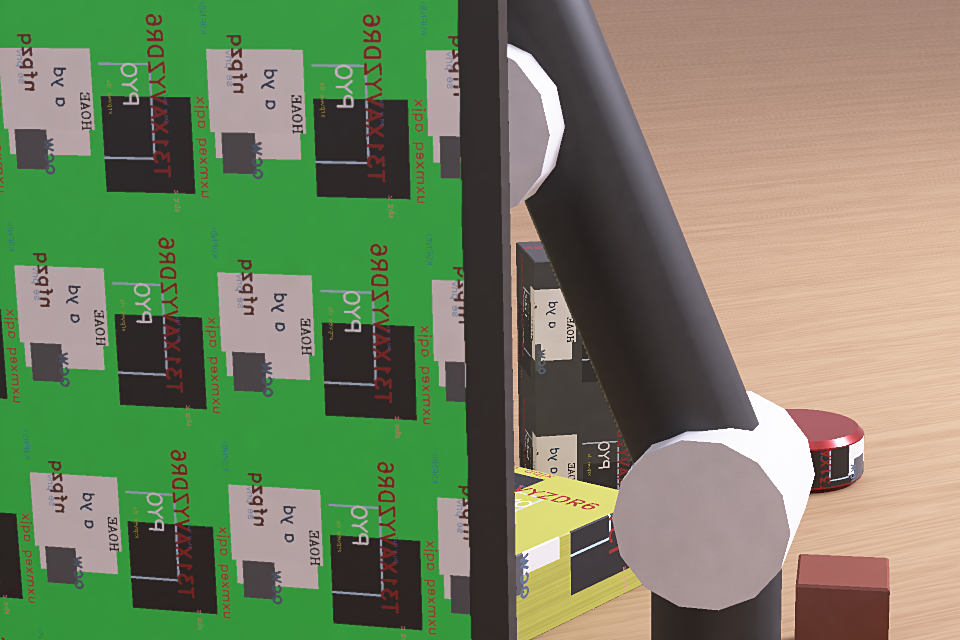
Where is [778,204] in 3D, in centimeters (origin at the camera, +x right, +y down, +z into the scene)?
(34.3, -13.3, 231.0)

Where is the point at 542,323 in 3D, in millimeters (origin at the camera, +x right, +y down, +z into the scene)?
(39, 2, 1245)

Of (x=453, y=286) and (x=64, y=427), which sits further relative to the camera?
(x=64, y=427)

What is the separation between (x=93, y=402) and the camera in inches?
18.73

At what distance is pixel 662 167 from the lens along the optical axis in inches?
101.77

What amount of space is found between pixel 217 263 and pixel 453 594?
0.093m

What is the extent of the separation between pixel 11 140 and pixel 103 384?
0.061m

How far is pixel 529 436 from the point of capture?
1286 mm

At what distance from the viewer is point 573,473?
50.04 inches

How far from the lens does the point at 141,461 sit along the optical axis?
0.476 m

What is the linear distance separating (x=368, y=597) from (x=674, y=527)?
31.4 cm

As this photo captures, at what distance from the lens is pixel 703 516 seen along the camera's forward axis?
763 millimetres

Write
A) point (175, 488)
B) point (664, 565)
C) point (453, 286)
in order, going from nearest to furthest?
1. point (453, 286)
2. point (175, 488)
3. point (664, 565)

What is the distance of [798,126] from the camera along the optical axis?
292.4 cm

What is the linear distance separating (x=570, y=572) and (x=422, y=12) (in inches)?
26.97

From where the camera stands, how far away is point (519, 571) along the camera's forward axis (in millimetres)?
1050

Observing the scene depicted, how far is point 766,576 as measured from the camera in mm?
761

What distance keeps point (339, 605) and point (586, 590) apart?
639mm

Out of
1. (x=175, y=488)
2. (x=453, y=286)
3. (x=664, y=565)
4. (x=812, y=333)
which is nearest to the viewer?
(x=453, y=286)

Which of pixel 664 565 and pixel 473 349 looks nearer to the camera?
pixel 473 349

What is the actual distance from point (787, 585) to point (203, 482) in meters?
0.715

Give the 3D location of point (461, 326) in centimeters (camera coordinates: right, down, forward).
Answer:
(-0.4, 0.1, 44.9)
